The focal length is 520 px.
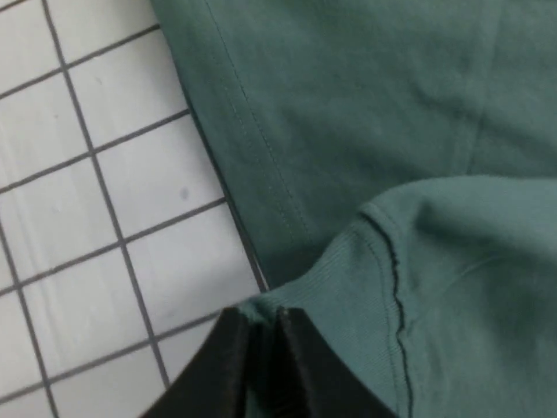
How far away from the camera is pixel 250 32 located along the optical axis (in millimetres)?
212

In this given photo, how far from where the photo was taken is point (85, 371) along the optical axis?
200mm

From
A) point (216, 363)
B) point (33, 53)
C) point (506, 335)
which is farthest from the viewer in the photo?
point (33, 53)

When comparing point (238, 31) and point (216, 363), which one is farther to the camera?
point (238, 31)

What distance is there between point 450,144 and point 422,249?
0.133 ft

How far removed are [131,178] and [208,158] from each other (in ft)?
0.107

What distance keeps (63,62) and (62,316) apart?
0.108 meters

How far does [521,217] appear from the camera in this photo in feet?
0.595

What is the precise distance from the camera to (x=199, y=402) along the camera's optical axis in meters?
0.077

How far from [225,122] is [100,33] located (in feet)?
0.234

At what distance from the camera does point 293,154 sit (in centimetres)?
20.2

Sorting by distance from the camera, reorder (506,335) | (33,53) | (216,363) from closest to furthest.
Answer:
(216,363) → (506,335) → (33,53)

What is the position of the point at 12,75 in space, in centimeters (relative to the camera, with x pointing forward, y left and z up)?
(22.5, 11.6, 5.8)

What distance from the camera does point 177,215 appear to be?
206mm

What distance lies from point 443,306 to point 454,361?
1.9 cm

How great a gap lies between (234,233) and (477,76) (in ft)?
0.353

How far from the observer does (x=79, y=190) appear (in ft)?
0.698

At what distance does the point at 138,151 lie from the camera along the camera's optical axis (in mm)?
212

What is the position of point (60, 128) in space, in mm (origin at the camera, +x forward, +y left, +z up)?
(218, 92, 34)

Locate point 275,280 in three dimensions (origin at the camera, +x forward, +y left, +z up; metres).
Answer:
(0.196, 0.001, -0.027)

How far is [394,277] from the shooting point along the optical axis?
186 millimetres

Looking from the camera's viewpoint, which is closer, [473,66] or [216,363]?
[216,363]

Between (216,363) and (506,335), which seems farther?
(506,335)
